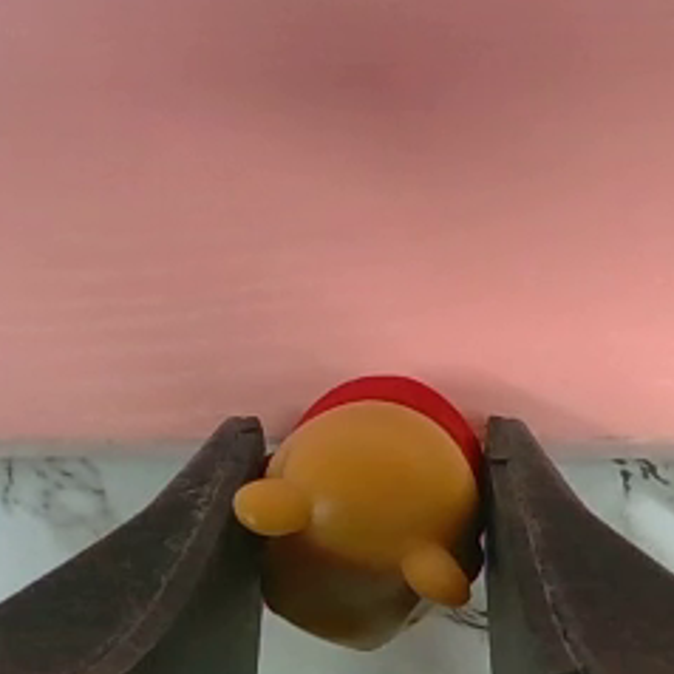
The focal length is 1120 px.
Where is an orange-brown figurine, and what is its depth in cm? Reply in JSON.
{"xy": [363, 508], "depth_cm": 12.2}
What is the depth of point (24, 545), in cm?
18.9
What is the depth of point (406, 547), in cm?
12.3
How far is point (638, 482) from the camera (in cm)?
17.8
